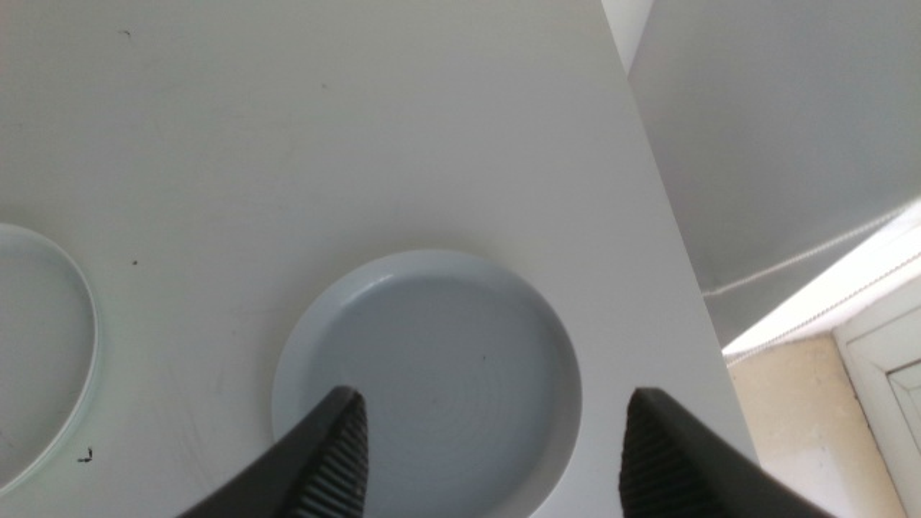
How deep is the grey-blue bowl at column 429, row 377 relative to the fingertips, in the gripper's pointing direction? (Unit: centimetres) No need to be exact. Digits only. 26
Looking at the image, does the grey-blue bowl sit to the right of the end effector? no
